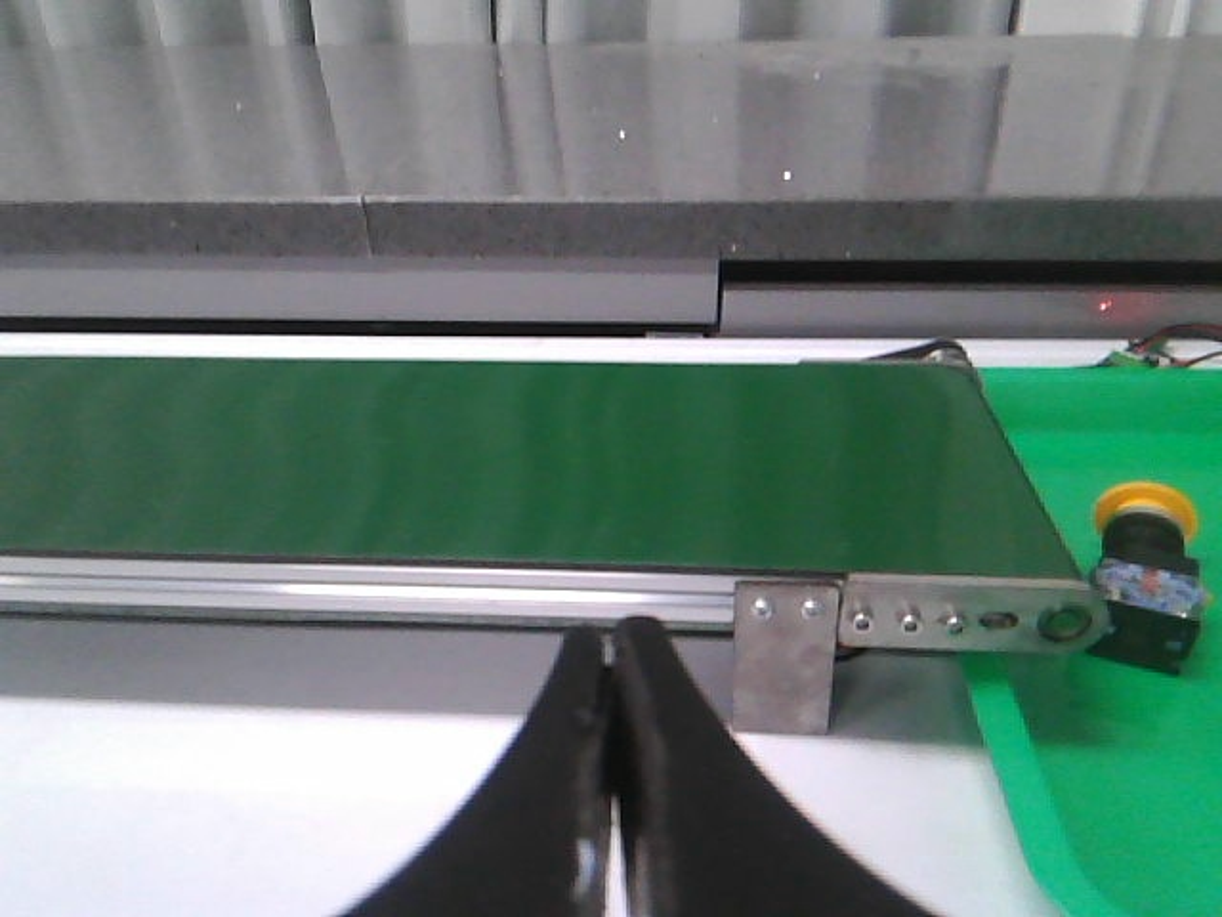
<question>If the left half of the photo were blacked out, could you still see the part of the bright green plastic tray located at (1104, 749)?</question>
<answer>yes</answer>
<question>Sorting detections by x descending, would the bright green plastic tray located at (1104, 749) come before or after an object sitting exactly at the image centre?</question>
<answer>before</answer>
